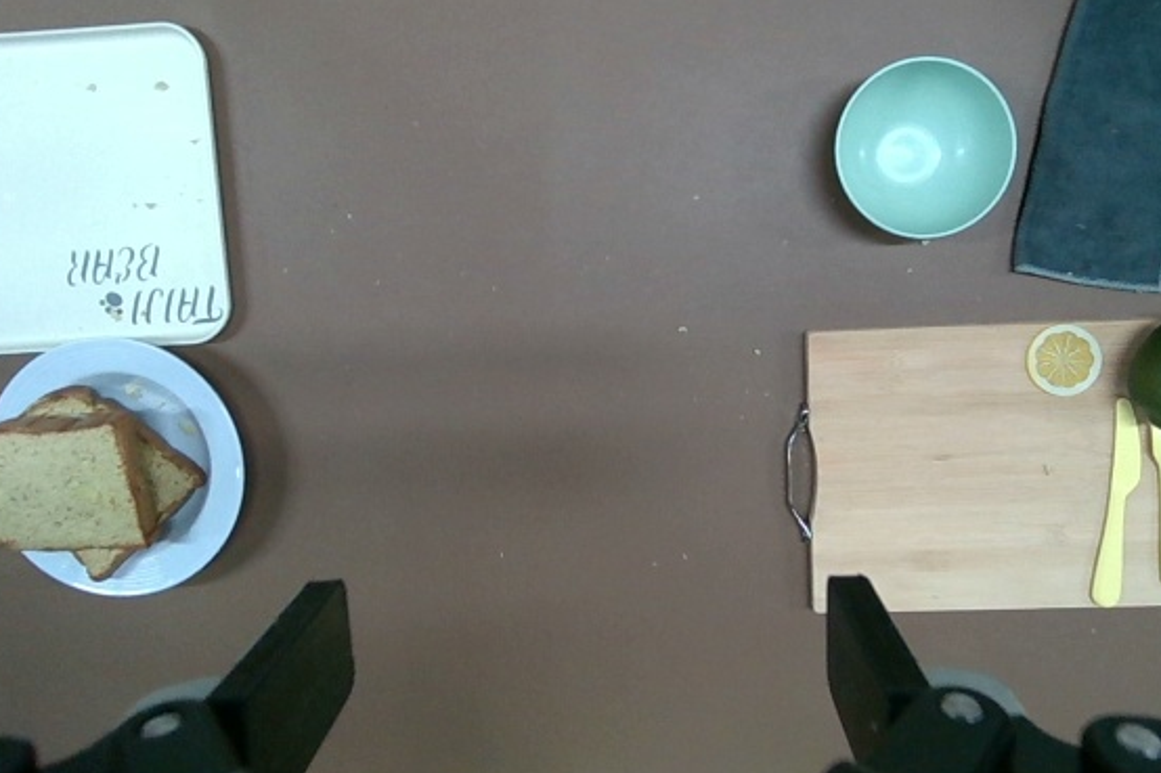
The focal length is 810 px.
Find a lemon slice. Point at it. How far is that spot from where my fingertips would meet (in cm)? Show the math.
Where the fingertips would meet: at (590, 591), depth ≈ 16.4 cm
Lemon slice: at (1065, 357), depth ≈ 64.4 cm
Forward = object depth − fingertip depth = 64.4 − 16.4 = 48.0 cm
Right of the fingertips ≈ 34.8 cm
Down from the fingertips ≈ -1.1 cm
Total distance = √(forward² + right² + down²) = √(48.0² + 34.8² + (-1.1)²) = 59.3 cm
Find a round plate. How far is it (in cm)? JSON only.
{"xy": [139, 376], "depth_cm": 66.6}
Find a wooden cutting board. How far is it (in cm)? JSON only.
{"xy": [962, 480], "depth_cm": 65.8}
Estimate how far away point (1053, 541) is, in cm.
65.9
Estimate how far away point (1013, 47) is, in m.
0.640
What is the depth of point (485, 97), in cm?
66.1
